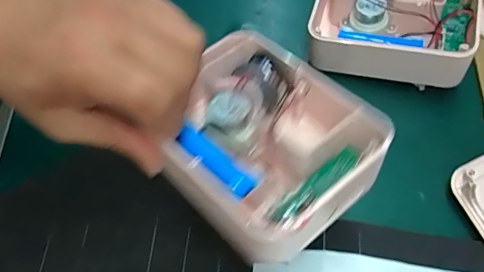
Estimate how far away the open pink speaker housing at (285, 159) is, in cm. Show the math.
Opposite edges: (201, 59), (378, 176)
True span ~ 12.0 cm
Span in the image = sqrt((378 - 201)**2 + (176 - 59)**2) = 212 px
Focal length ~ 460 px
Distance = focal length * true span / span in the image = 460 * 12.0 / 212 = 26.0 cm
